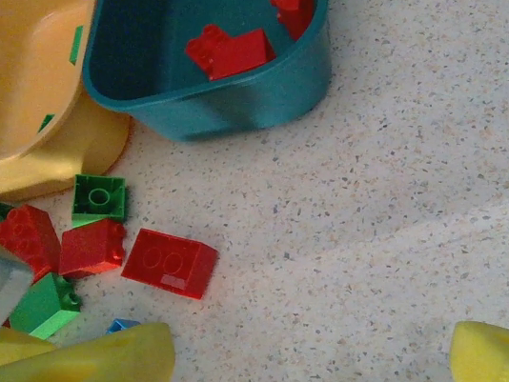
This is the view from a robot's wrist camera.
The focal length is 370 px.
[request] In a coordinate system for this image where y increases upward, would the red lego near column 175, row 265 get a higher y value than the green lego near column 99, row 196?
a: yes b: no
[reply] b
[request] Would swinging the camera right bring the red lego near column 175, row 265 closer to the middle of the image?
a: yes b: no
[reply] b
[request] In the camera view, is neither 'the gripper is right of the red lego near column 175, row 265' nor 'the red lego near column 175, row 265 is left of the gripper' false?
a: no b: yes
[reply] b
